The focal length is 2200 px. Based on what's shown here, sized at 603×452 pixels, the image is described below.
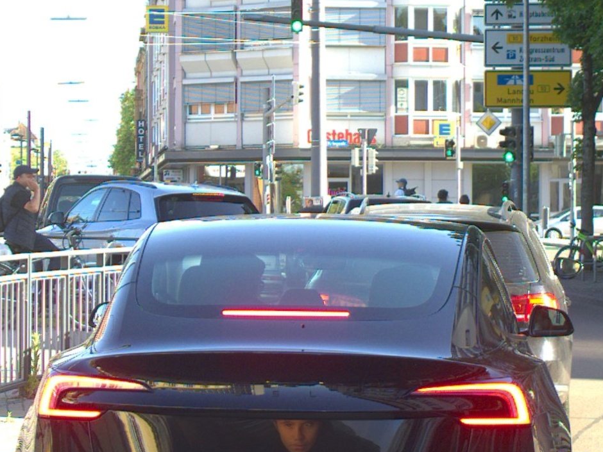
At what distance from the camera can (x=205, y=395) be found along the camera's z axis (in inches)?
258

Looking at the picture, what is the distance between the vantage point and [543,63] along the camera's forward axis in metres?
49.2

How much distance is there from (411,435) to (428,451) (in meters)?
0.19

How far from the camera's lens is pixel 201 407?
6.46 m

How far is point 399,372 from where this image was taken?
6.65 meters

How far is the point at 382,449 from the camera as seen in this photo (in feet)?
21.0

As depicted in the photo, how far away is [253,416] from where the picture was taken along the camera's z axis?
21.5ft

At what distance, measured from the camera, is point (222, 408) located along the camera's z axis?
6638mm

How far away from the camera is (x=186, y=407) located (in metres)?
6.47

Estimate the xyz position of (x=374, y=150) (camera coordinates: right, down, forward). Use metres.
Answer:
(2.52, -2.59, 76.47)

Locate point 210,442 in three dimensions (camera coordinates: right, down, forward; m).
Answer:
(-0.26, 0.62, 6.30)

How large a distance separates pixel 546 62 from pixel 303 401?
141 feet

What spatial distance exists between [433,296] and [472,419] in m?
0.63

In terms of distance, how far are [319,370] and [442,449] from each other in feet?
1.42

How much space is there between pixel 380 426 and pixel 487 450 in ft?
1.18

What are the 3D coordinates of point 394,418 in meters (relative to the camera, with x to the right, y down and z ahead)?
(0.28, 0.58, 6.67)

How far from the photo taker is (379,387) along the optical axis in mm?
6576

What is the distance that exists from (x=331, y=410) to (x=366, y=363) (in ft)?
0.59
